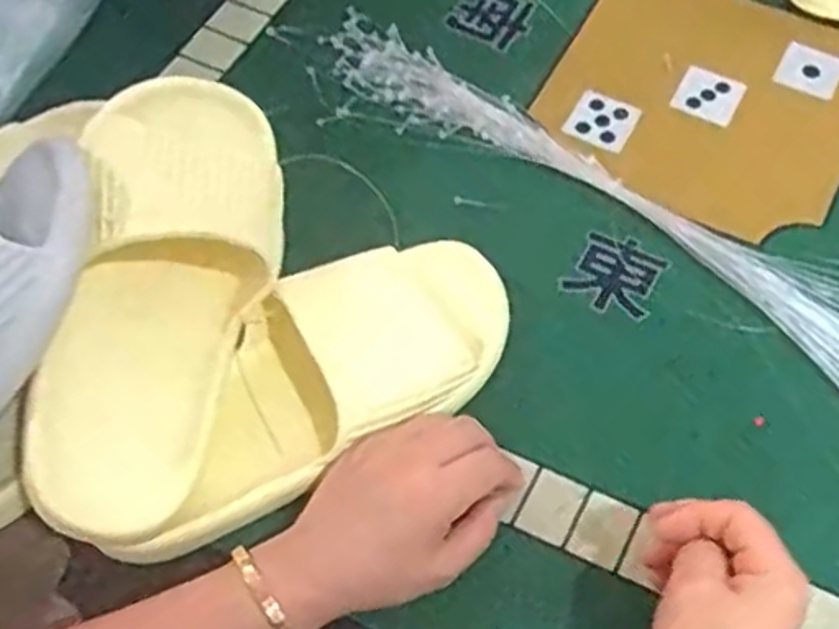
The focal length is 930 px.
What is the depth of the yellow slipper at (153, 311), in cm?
48.7
